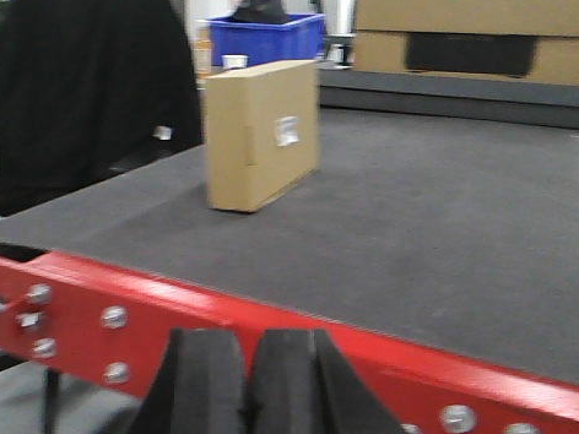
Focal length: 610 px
**Which one is closer to the lens, the surface at <87, 96> or the surface at <329, 212>, in this image? Tell me briefly.**
the surface at <329, 212>

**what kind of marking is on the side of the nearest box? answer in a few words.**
a small white label

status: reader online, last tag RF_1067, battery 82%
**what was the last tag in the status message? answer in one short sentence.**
the last tag was RF_1067.

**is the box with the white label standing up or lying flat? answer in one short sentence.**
it's standing up.

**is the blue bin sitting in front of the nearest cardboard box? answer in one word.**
no

**What depth does the camera see the point at <471, 54> at? Use cm. Tell me briefly.**
Maybe 126.9 centimetres.

**For this image, determine the depth of the red-framed conveyor at <444, 240>. Use cm. Tell me briefly.**
Maybe 62.7 centimetres.

